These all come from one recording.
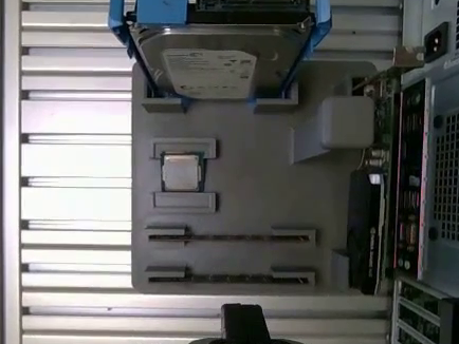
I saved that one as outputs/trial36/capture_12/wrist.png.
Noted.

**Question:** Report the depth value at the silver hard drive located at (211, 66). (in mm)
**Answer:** 284 mm

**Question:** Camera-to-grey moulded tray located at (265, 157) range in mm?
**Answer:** 371 mm

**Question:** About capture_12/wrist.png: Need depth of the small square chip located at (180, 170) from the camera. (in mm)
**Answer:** 360 mm

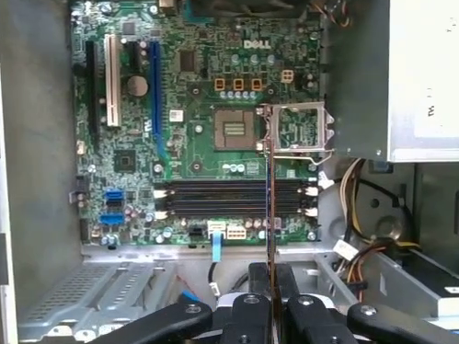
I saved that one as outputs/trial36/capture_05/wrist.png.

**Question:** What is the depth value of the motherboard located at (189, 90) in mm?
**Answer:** 363 mm

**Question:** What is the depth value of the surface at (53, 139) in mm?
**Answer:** 329 mm

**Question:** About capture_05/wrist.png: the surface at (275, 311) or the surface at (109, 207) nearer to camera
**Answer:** the surface at (275, 311)

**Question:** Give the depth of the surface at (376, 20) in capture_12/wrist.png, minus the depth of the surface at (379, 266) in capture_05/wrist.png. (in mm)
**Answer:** 62 mm

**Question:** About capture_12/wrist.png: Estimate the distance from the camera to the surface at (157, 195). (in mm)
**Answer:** 359 mm

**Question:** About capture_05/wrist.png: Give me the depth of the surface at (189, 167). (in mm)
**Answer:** 370 mm

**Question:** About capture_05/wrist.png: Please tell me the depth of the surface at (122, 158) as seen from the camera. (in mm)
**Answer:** 368 mm

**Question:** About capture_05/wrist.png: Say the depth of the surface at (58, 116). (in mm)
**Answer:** 337 mm

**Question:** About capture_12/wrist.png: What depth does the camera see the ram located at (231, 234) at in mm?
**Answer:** 366 mm

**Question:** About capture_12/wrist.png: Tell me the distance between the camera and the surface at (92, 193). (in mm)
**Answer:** 373 mm

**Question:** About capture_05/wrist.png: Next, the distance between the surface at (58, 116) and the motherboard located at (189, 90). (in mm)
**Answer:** 123 mm

